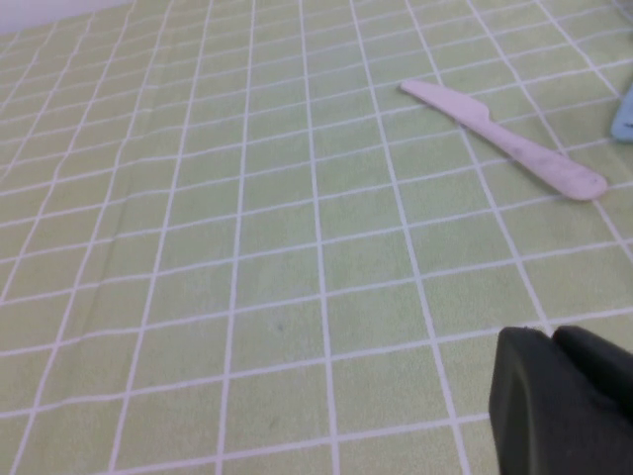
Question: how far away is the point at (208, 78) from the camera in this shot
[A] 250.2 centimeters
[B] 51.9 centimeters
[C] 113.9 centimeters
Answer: B

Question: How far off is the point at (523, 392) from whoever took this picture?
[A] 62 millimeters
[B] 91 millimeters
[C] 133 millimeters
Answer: B

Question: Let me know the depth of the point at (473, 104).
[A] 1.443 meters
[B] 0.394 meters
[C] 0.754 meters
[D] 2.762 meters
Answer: B

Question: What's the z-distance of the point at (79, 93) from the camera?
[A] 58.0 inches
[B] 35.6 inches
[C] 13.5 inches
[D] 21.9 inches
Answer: D

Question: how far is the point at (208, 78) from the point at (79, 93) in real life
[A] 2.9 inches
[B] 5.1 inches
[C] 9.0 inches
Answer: B

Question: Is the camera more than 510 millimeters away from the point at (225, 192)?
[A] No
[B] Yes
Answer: A

